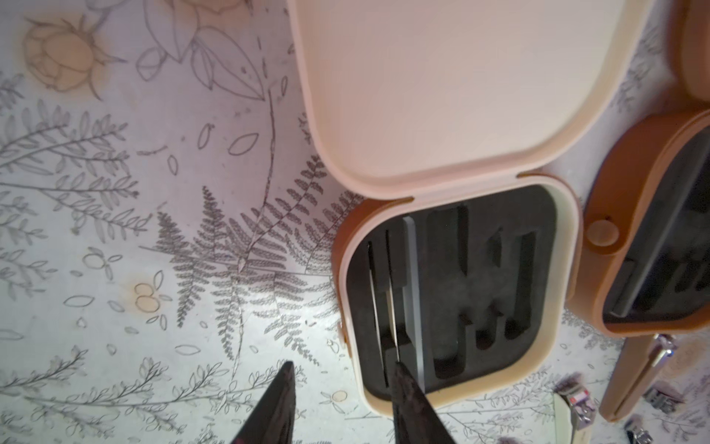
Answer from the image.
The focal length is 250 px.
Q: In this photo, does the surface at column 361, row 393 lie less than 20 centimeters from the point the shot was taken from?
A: yes
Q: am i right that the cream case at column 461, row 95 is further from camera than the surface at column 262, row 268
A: no
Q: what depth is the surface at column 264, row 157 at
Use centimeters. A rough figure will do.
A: 9 centimeters
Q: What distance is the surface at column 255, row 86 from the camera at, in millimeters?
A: 84 millimeters
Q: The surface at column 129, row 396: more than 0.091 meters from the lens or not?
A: yes
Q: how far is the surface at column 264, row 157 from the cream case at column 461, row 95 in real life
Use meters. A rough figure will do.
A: 0.07 meters
